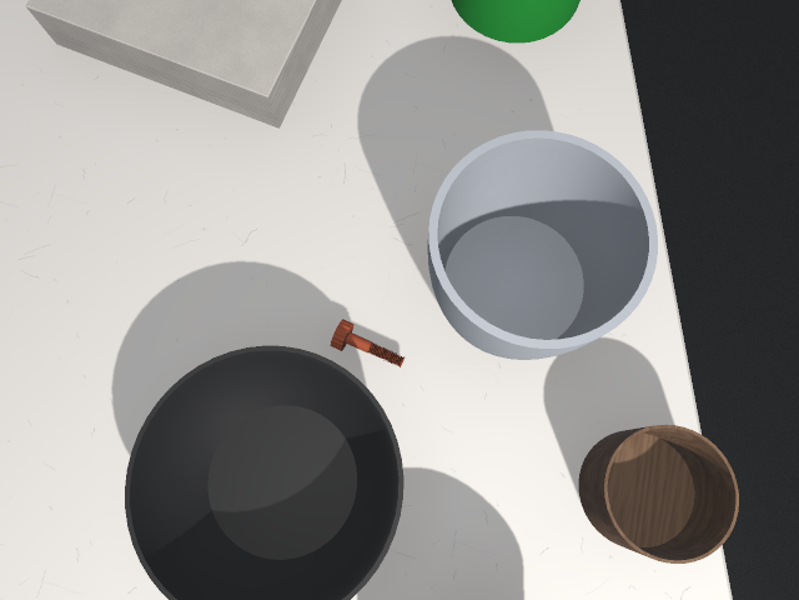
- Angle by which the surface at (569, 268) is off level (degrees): 0°
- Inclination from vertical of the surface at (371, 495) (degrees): 35°
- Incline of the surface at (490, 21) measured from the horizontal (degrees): 90°
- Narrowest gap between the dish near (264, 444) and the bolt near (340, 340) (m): 0.020 m
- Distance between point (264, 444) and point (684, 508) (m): 0.197 m
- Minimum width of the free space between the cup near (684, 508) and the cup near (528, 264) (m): 0.041 m
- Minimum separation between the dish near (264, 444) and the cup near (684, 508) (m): 0.082 m
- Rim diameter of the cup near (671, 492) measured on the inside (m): 0.052 m
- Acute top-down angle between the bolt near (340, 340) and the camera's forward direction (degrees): 65°
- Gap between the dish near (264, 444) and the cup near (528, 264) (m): 0.046 m
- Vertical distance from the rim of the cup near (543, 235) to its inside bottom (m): 0.072 m
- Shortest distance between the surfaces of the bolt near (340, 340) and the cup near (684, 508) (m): 0.097 m
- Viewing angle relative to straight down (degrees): 13°
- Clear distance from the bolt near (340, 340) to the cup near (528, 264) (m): 0.027 m
